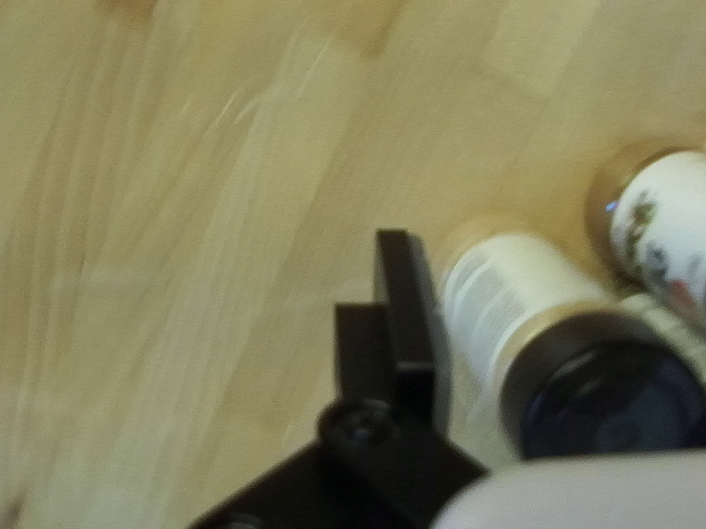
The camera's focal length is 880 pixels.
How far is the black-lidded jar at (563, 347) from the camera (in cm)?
20.9
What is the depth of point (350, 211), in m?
0.289
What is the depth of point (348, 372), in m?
0.123
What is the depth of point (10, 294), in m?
0.287
